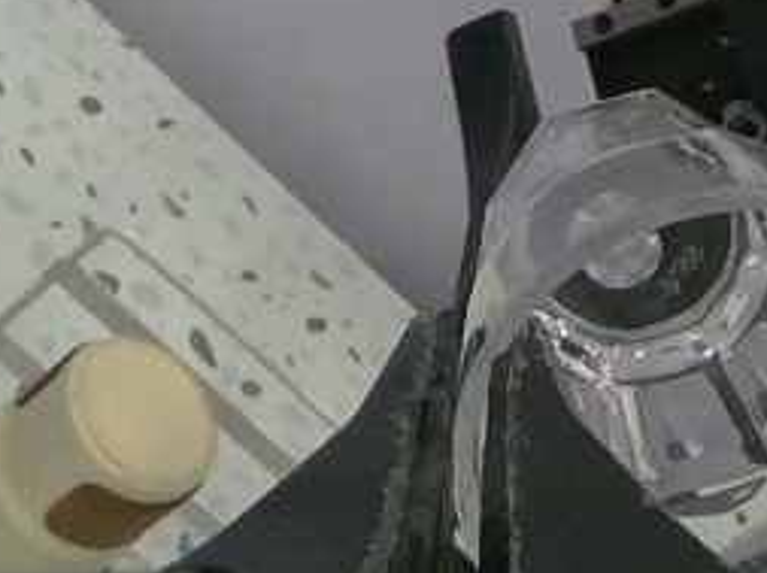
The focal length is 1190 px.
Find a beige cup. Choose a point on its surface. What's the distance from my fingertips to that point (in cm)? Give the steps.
Where the fingertips would meet: at (487, 329), depth ≈ 14.8 cm
Beige cup: at (37, 495), depth ≈ 40.4 cm
Forward = object depth - fingertip depth = 40.4 - 14.8 = 25.6 cm
Right of the fingertips ≈ -16.9 cm
Down from the fingertips ≈ 10.0 cm
Total distance = √(forward² + right² + down²) = √(25.6² + (-16.9)² + 10.0²) = 32.3 cm
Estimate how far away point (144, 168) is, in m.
0.727
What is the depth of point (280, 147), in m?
0.873
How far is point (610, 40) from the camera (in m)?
0.344
